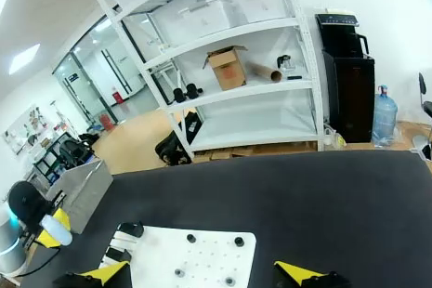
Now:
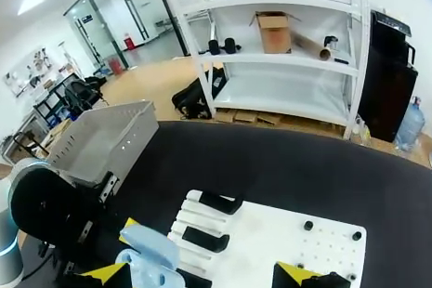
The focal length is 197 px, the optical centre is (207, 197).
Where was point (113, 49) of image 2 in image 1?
[102, 105]
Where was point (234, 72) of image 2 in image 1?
[207, 114]
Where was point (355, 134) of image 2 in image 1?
[327, 145]
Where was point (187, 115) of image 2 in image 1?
[169, 163]
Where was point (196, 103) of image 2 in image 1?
[175, 150]
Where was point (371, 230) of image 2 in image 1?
[264, 235]
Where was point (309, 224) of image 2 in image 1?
[190, 237]
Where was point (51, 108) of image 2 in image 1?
[50, 165]
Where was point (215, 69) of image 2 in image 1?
[190, 114]
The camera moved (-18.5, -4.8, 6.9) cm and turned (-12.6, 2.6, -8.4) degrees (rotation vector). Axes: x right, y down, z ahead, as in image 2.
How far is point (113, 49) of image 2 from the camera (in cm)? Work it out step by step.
Match in image 1: (102, 105)
Lens distortion: too large to triangulate
Depth by eye ≈ 285.6 cm
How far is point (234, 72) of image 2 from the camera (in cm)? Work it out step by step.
Match in image 1: (207, 114)
Lens distortion: too large to triangulate
Depth by eye ≈ 163.7 cm
